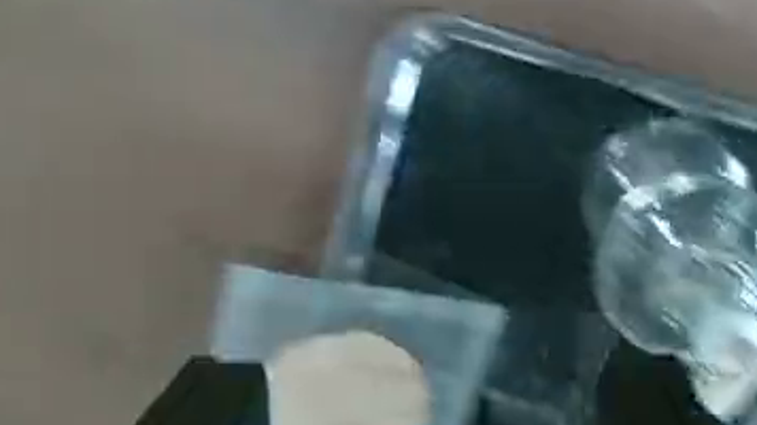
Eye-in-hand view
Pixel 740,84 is 0 mm above the work surface.
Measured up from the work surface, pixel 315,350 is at 25 mm.
